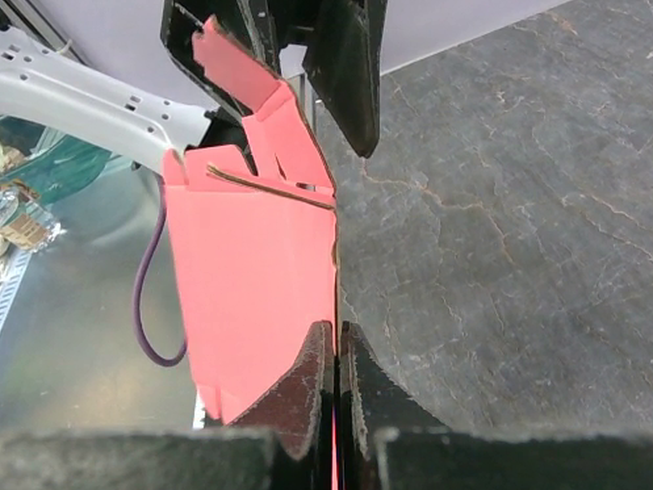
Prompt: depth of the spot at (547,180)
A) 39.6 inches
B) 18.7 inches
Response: B

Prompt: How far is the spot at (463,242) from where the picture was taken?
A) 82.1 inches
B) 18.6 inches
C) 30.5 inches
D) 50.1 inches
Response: B

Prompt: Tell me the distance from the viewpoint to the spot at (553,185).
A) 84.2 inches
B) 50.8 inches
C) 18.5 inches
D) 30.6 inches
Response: C

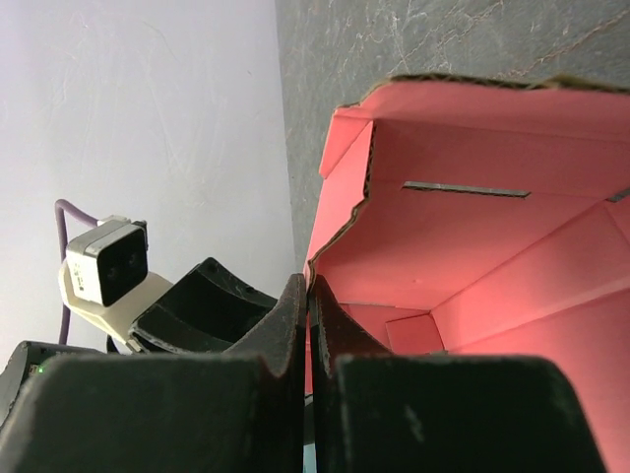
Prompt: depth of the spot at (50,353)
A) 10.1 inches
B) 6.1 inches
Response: A

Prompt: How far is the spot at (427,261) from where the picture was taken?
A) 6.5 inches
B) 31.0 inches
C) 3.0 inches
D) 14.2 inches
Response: A

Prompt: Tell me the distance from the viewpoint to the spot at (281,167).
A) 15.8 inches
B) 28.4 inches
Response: B

